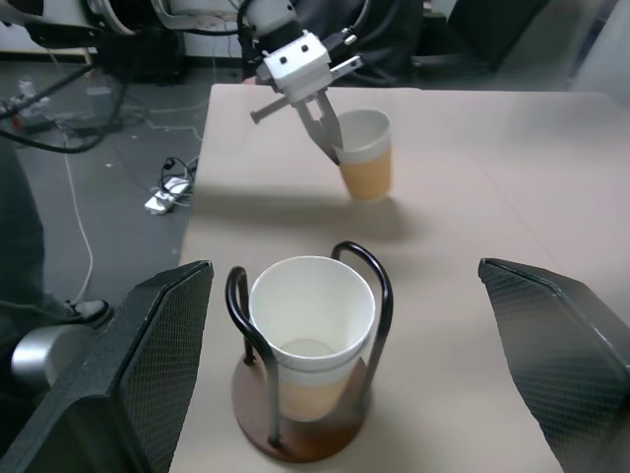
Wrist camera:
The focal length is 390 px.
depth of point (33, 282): 78.3 cm
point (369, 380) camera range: 24.7 cm
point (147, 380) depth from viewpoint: 6.5 cm
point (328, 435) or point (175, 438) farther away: point (328, 435)
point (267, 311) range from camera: 24.8 cm
